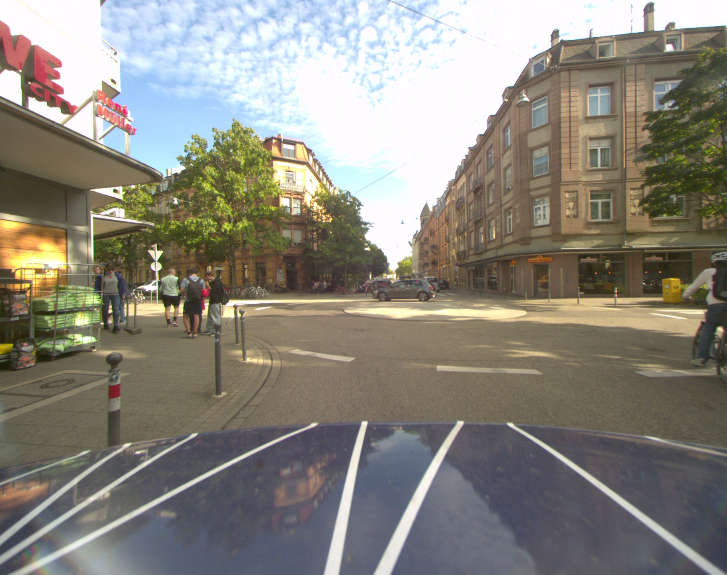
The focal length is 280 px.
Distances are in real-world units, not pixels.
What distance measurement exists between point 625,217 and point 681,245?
12.6ft

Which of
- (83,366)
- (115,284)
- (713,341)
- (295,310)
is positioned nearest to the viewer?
(713,341)

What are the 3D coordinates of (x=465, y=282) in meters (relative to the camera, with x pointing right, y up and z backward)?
(13.70, 0.67, -38.16)

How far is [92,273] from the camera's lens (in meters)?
5.55

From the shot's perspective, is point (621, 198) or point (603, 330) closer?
point (603, 330)

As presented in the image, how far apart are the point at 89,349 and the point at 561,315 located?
46.8 feet

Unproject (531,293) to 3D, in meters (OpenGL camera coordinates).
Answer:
(12.09, -0.42, -20.40)

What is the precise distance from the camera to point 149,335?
26.8 ft

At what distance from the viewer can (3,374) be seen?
4.83m

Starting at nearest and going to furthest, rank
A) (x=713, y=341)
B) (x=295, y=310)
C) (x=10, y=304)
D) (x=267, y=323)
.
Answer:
(x=713, y=341)
(x=10, y=304)
(x=267, y=323)
(x=295, y=310)

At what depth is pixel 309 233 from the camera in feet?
116

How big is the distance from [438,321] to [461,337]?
92.3 inches

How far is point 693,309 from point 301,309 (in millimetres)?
13955

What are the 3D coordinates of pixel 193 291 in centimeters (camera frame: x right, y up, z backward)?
(-417, -10, -699)

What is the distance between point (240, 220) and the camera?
97.7ft

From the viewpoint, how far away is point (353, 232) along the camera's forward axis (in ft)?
83.8

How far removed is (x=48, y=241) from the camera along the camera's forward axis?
556 centimetres

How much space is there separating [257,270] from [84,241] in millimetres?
29336

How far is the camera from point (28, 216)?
524 centimetres

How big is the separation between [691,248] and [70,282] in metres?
28.1

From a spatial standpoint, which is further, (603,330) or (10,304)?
(603,330)

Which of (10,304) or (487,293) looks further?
(487,293)

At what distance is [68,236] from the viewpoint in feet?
19.3
